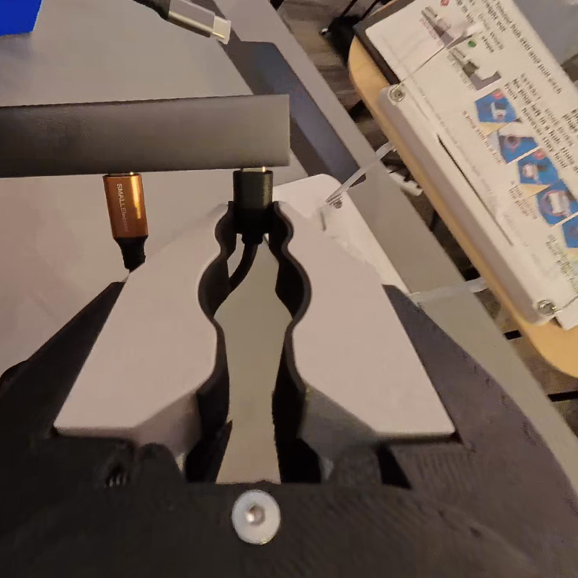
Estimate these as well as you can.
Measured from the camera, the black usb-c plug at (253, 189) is 12.2 cm away.
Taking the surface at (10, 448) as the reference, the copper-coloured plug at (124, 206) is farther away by 6.0 cm.
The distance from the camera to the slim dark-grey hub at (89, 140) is 10.7 cm.
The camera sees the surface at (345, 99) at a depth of 209.5 cm.
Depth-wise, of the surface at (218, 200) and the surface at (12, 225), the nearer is the surface at (12, 225).
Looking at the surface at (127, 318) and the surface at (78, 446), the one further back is the surface at (127, 318).
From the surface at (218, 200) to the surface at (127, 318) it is 32.2 cm.
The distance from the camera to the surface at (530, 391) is 60.9 cm.
